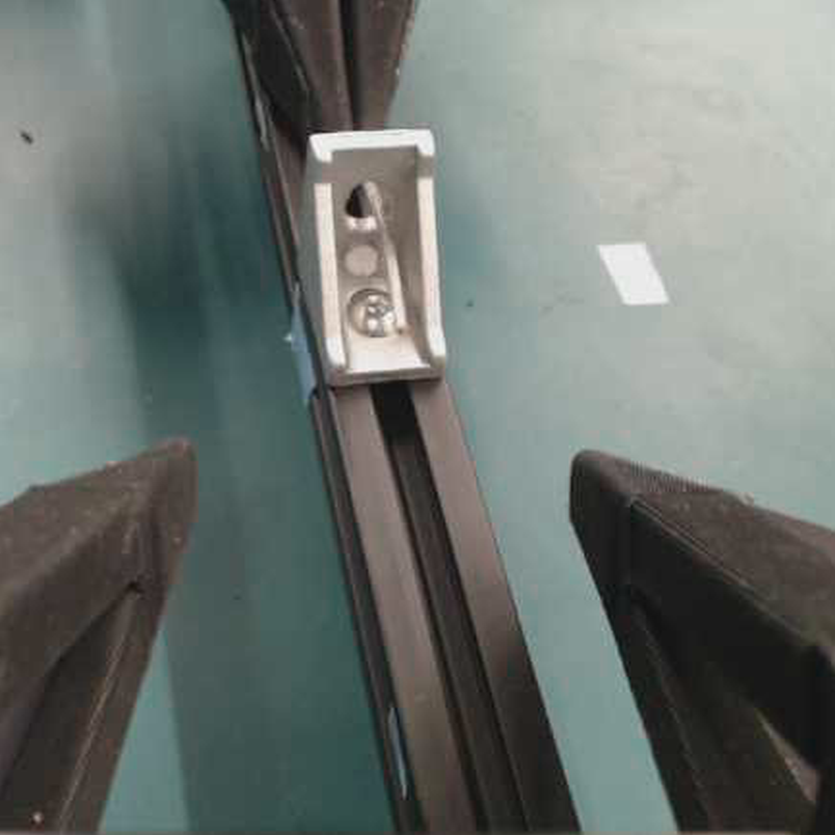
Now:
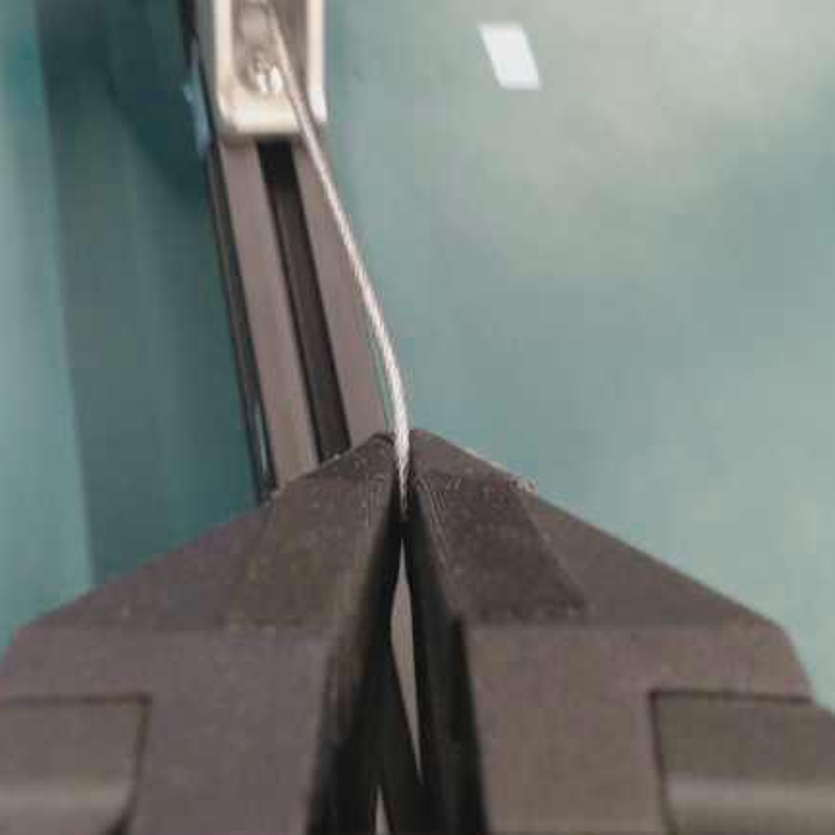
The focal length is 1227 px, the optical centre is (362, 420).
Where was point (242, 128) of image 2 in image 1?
[352, 373]
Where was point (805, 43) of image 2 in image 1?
out of view
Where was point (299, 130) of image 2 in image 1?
[418, 372]
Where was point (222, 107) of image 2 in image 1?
[330, 353]
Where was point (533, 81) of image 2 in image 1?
[661, 299]
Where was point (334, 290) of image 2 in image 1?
[468, 548]
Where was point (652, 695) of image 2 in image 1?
moved
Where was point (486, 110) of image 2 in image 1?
[613, 333]
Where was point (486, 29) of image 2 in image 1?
[606, 249]
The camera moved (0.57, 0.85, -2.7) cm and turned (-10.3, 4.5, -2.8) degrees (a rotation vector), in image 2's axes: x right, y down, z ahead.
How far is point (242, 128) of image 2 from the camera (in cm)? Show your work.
Same point in image 1: (352, 373)
Lens distortion: small
With the camera's turn undone = (352, 373) rotated by (10.3, -4.5, 2.8) degrees = (262, 145)
Parallax in x = 262 - 242 = 20 px
Pixels from centre = 262 - 362 = -100 px
Depth = (focal length × move right - pixels from centre × move ahead) / parallax = (1227 × 0.57 - (-100) × (-2.7)) / 20 = (699.39 - 270) / 20 = 429.39 / 20 = 21.5 cm
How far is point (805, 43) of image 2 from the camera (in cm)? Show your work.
Same point in image 1: out of view, so can't triangulate
Estimated depth ≈ 31.0 cm
